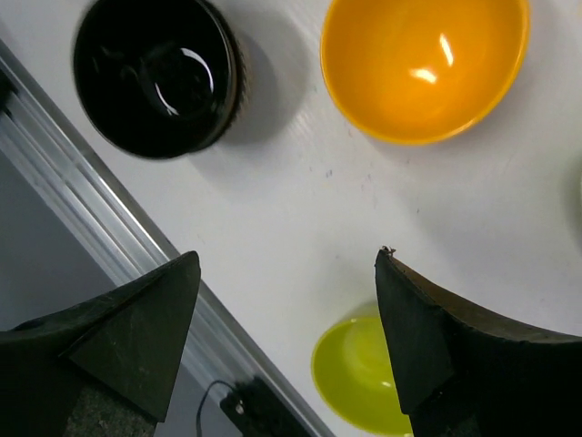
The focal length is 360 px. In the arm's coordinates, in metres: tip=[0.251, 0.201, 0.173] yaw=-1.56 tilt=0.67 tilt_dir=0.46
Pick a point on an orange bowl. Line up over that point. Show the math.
Orange bowl: pixel (415, 68)
Going straight down, the gripper lands at: (356, 188)
Gap right in the picture: about 0.040 m
Gap up in the picture: about 0.089 m
Picture right, in the arm's axes = (cos(yaw), sin(yaw)) = (cos(-1.56), sin(-1.56)) = (0.011, -1.000)
Picture up, in the arm's axes = (-sin(yaw), cos(yaw)) = (1.000, 0.011)
Move = gap right * picture right + gap up * picture up = 0.040 * (0.011, -1.000) + 0.089 * (1.000, 0.011) = (0.089, -0.039) m
New position = tip + move = (0.251, 0.201) + (0.089, -0.039) = (0.340, 0.162) m
Distance to move = sqrt(0.089^2 + (-0.039)^2) = 0.097 m
Lined up already (within 0.02 m)? 0.097 >= 0.02, so no
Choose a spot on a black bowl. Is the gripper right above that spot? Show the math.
Black bowl: pixel (158, 68)
Going straight down, the gripper lands at: (356, 188)
Gap right in the picture: about -0.150 m
Gap up in the picture: about 0.094 m
Picture right, in the arm's axes = (cos(yaw), sin(yaw)) = (cos(-1.56), sin(-1.56)) = (0.011, -1.000)
Picture up, in the arm's axes = (-sin(yaw), cos(yaw)) = (1.000, 0.011)
Move = gap right * picture right + gap up * picture up = -0.150 * (0.011, -1.000) + 0.094 * (1.000, 0.011) = (0.092, 0.151) m
New position = tip + move = (0.251, 0.201) + (0.092, 0.151) = (0.343, 0.352) m
Distance to move = sqrt(0.092^2 + 0.151^2) = 0.177 m
Lined up (within 0.02 m)? 0.177 >= 0.02, so no
